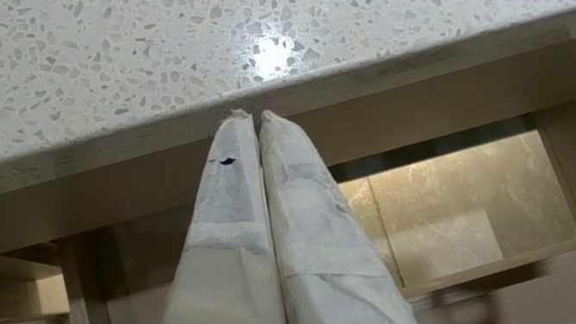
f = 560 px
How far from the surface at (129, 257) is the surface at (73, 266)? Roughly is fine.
Approx. 130 mm
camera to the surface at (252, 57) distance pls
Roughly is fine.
Approx. 200 mm
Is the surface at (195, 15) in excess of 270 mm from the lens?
No
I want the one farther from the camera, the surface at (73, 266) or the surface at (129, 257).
The surface at (129, 257)
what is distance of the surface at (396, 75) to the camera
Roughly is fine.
Approx. 221 mm
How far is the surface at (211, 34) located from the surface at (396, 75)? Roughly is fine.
Approx. 73 mm
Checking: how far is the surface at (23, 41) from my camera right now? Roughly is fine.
Approx. 190 mm
